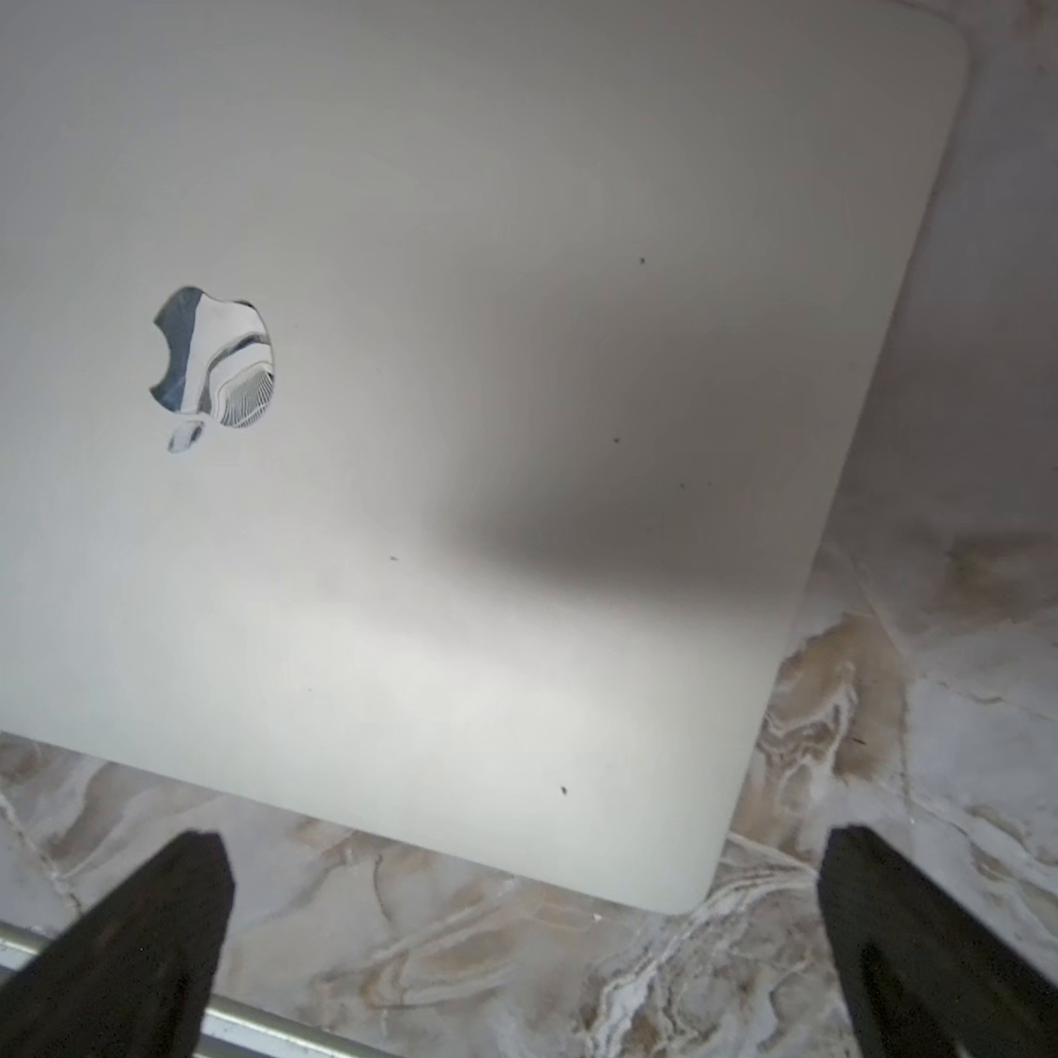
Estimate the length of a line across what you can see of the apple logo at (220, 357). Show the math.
Real size ~ 2.9 cm
Endpoints: (164, 375), (270, 342)
Size in the image = sqrt((270 - 164)**2 + (375 - 342)**2) = 111 px
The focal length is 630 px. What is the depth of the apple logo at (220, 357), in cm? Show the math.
Distance = focal length * real size / size in the image = 630 * 2.9 / 111 = 16.5 cm
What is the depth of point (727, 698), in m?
0.175
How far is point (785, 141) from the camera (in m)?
0.151
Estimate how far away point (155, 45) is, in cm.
15.2
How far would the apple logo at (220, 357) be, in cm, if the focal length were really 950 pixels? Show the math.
Distance = focal length * real size / size in the image = 950 * 2.9 / 111 = 24.8 cm
